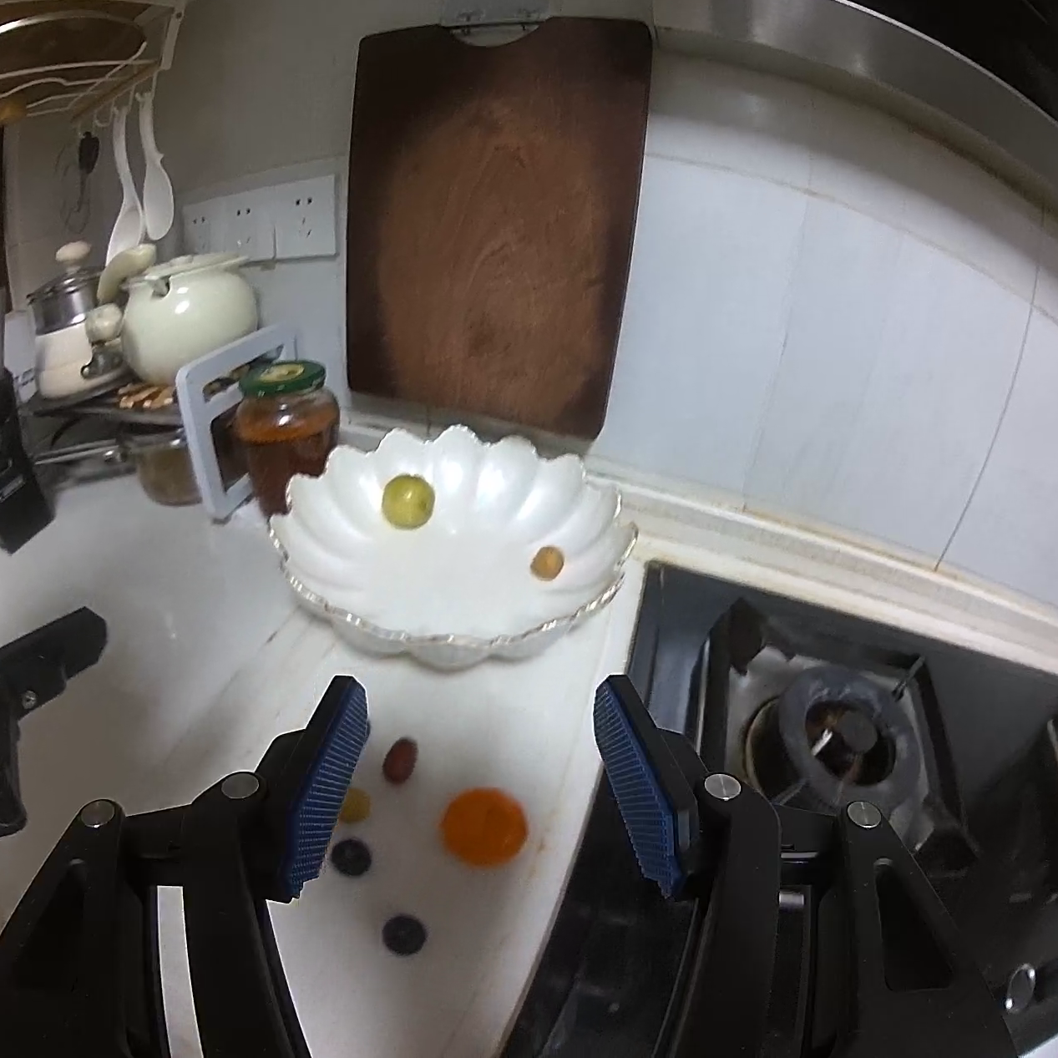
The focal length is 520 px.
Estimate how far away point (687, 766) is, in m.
0.080
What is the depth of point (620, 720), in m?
0.096
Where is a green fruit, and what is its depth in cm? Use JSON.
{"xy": [410, 498], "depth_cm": 45.0}
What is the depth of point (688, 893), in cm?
6.0
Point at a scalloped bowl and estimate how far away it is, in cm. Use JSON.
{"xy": [447, 592], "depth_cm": 40.9}
